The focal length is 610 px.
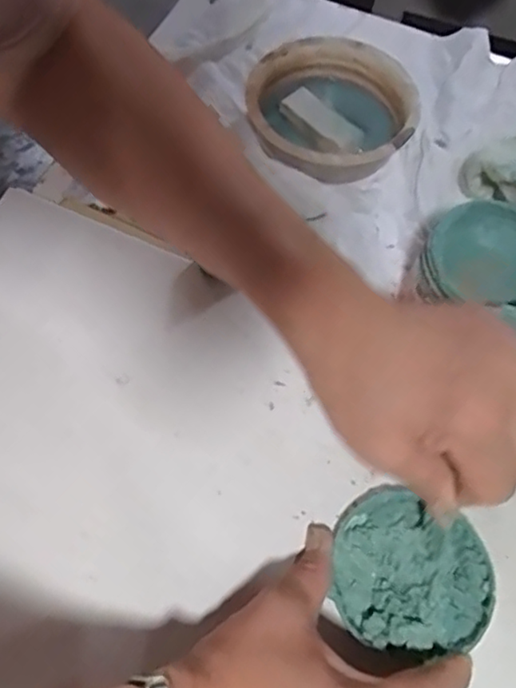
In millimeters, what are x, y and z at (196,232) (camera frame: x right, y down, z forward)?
(-29, -53, 286)

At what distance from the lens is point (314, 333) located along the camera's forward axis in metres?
0.268

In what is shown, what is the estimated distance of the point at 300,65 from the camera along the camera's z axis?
49.2 cm

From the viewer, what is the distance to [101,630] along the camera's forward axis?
0.312 m

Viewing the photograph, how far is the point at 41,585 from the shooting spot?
32.0cm

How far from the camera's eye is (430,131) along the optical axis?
47.4 centimetres

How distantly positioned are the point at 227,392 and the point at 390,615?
0.147m

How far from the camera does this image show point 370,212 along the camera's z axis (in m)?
0.450

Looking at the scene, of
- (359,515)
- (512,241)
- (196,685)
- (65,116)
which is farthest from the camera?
(512,241)

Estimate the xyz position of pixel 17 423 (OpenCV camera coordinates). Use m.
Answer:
(-0.141, 0.047, 0.353)

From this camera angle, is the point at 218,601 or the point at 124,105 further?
the point at 218,601

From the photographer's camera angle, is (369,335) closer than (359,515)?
Yes

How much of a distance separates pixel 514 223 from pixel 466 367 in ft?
0.555

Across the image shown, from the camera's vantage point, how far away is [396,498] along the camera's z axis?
0.340 m

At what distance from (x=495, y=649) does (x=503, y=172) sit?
270 mm

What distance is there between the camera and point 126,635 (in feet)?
1.020

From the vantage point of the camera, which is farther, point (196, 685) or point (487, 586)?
point (487, 586)

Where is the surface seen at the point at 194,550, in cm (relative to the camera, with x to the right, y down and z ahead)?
(-3.4, 11.1, 32.9)

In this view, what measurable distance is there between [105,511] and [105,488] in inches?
0.50

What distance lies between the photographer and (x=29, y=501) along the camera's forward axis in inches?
13.29

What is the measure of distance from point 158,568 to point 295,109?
33.9cm

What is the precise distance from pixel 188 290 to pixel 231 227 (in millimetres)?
119

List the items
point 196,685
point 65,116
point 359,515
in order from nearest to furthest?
point 196,685, point 65,116, point 359,515
